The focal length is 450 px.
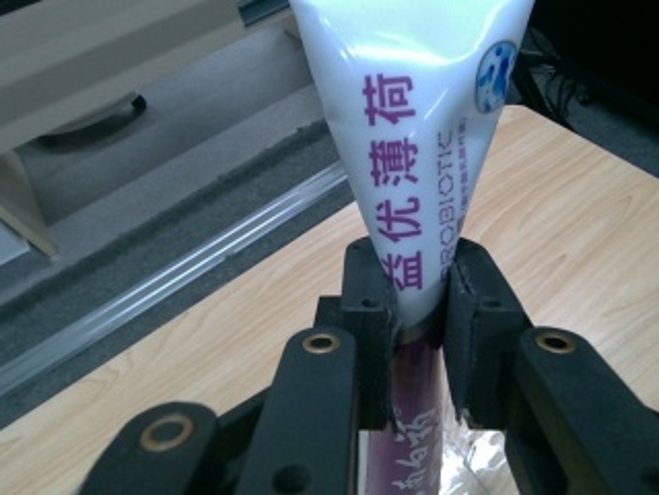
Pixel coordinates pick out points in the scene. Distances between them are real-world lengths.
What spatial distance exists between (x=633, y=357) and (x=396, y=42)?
0.344m

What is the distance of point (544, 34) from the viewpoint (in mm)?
1371

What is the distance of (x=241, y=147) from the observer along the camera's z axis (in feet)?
5.077

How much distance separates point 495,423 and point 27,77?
1.325 m

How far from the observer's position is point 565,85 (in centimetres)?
145.9

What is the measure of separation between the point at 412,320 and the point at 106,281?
1363mm

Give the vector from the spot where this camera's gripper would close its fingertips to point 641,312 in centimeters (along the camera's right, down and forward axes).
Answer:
(22.7, 4.4, 21.8)

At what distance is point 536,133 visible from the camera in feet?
1.546

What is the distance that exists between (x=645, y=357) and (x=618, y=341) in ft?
0.067

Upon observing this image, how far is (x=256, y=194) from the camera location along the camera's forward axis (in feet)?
4.585

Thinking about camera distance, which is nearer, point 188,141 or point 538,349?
point 538,349

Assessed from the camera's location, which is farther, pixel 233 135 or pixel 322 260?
pixel 233 135

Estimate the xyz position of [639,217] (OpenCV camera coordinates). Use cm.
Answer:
(28.2, -2.7, 38.2)

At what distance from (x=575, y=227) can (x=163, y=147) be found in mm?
1509

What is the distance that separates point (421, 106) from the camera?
0.072 metres

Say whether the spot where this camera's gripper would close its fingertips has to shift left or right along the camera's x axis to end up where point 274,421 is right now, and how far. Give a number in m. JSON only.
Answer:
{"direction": "left", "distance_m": 0.026}

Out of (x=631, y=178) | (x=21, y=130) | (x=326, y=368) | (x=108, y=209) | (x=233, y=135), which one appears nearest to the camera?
(x=326, y=368)

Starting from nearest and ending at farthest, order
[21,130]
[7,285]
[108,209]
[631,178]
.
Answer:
[631,178] < [21,130] < [7,285] < [108,209]

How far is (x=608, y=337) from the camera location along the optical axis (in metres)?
0.325

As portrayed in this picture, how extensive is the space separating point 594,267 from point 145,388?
389mm

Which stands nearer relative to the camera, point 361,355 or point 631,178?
point 361,355

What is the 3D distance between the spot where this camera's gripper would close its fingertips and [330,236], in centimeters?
32.8

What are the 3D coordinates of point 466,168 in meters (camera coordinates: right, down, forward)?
(0.025, -0.014, 0.080)

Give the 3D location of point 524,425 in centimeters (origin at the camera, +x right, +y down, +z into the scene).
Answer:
(3.2, 3.0, 7.1)

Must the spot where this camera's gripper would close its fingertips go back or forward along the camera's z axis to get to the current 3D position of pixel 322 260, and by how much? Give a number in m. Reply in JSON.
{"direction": "forward", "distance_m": 0.310}

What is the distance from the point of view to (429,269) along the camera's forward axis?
8.7cm

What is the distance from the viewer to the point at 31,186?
1619 mm
